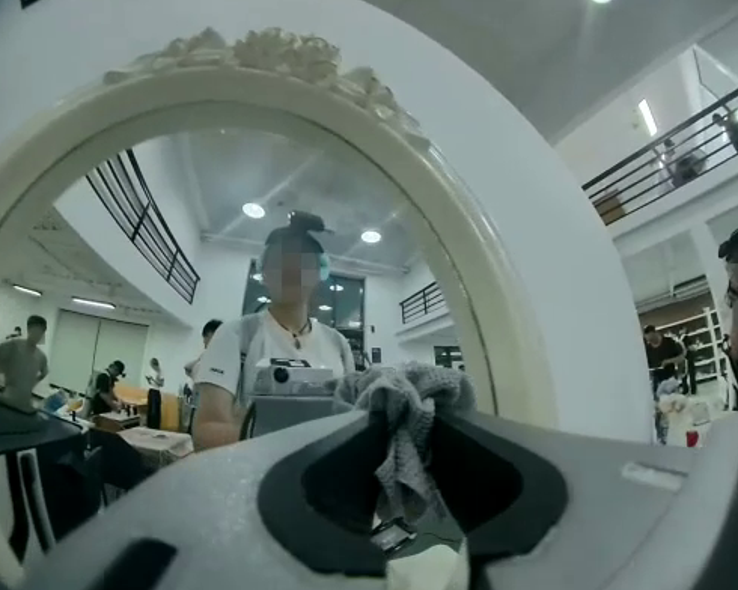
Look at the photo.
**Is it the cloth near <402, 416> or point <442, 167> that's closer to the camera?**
The cloth near <402, 416> is in front.

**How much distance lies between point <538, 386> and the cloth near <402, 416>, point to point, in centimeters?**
Around 12.8 cm, point to point.

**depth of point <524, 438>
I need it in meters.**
About 0.055 m from the camera.

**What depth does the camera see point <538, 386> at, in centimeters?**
About 14.2 cm from the camera.

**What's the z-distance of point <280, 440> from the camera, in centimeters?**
About 6.9 cm.

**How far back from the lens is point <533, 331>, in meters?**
0.156 m or so.

